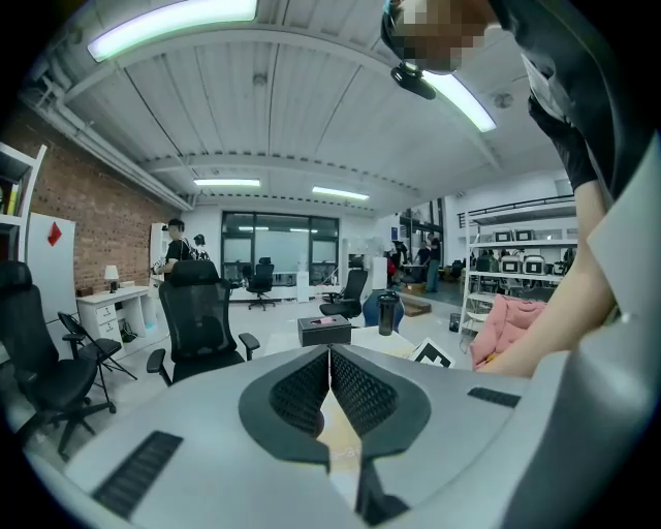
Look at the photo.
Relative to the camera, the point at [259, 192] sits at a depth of 11.9 feet.
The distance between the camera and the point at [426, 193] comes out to 10.7 feet.
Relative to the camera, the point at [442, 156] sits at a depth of 6.4 feet.
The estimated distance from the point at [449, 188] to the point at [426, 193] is 2.0 feet.
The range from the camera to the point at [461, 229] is 21.6 feet.
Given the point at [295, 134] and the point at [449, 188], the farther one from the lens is the point at [449, 188].
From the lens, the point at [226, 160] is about 6.5 feet away.
